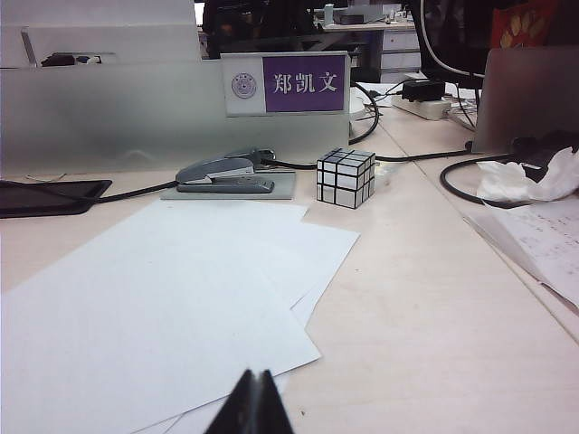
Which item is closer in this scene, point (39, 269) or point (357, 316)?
point (357, 316)

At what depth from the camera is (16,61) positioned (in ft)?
2.484

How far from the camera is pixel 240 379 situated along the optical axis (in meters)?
0.288

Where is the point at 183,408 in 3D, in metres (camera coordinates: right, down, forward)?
(-0.073, 0.126, 0.271)

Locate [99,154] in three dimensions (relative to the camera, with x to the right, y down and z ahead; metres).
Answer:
(-0.312, -0.099, 0.662)

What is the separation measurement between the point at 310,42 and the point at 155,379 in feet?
2.228

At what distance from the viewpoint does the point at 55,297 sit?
38.1 cm

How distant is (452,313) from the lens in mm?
346

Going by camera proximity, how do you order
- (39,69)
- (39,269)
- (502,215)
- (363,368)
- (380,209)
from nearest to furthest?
(363,368), (39,269), (502,215), (380,209), (39,69)

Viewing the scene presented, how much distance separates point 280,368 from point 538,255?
280 millimetres

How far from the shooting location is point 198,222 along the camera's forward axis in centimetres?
50.2

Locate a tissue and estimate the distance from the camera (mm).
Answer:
(507, 183), 531 mm

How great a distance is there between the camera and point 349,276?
39.6 cm

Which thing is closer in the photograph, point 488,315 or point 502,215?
point 488,315

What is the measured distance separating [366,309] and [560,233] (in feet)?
0.794

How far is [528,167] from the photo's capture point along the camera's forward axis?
1.804 ft

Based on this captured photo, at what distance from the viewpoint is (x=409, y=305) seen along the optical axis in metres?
0.355

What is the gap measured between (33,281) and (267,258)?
9.04 inches
